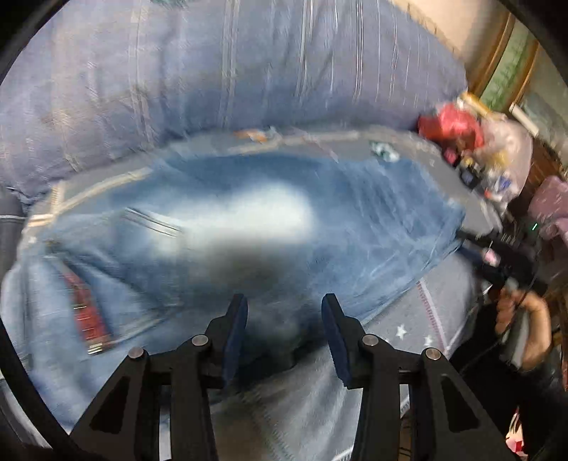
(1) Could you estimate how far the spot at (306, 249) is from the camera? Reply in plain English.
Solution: Along the camera's viewing axis, the spot at (306, 249) is 207 mm out.
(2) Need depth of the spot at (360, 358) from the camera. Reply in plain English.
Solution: The range from the camera to the spot at (360, 358) is 70 mm.
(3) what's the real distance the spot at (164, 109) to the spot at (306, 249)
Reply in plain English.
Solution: Between the spot at (164, 109) and the spot at (306, 249), the distance is 319 mm.
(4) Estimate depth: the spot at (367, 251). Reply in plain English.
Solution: The spot at (367, 251) has a depth from the camera of 214 mm.
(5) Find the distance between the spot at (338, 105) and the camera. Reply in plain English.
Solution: The distance between the lens and the spot at (338, 105) is 420 mm.
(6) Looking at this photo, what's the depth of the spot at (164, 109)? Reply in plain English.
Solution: The depth of the spot at (164, 109) is 274 mm.
